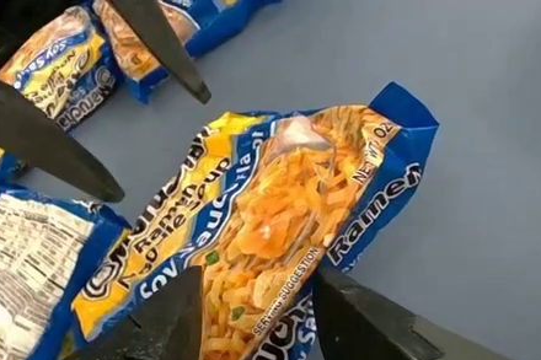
The distance separating the yellow-and-blue plastic ramen packet seen at 293,183 from the fingertips is 30 millimetres.
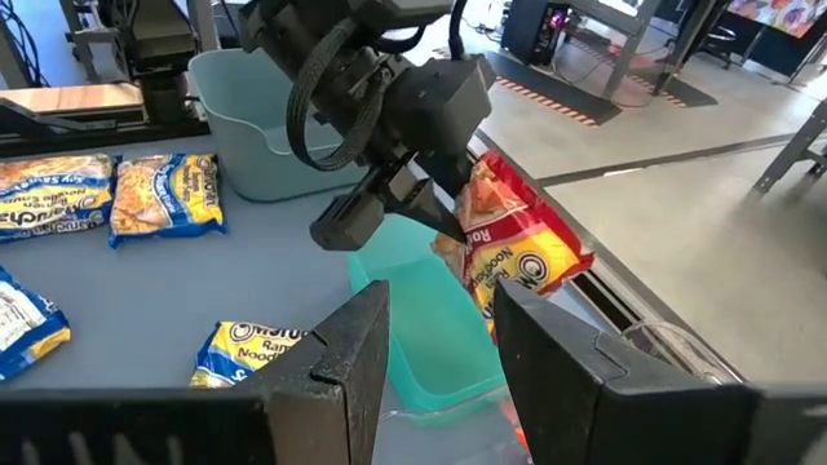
The distance separating the yellow-and-blue packet seen at 164,207 from the fingertips is 414 millimetres.
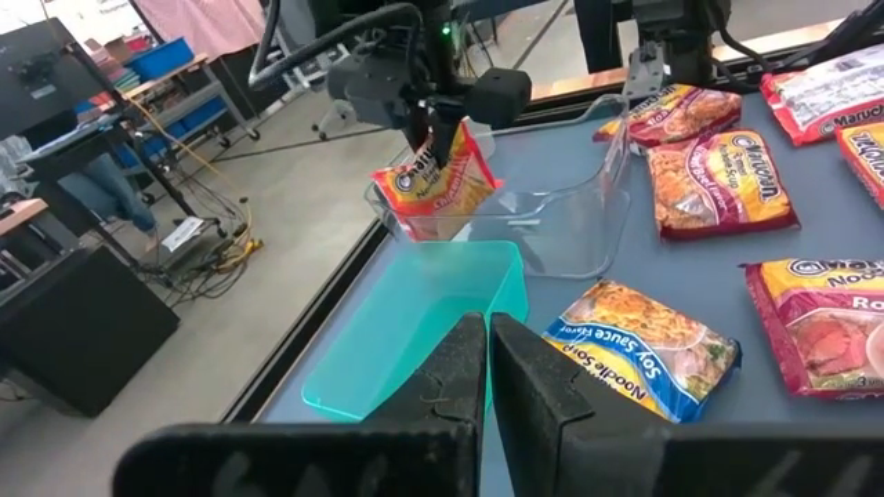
The distance separating the yellow-and-blue packet seen at 642,347 from the fingertips is 231 millimetres.
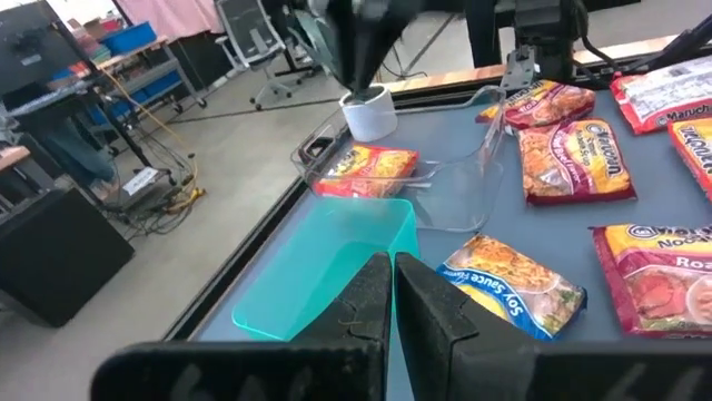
The distance separating the red-and-yellow noodle packet seen at 691,133 from the fingertips is 446 millimetres.
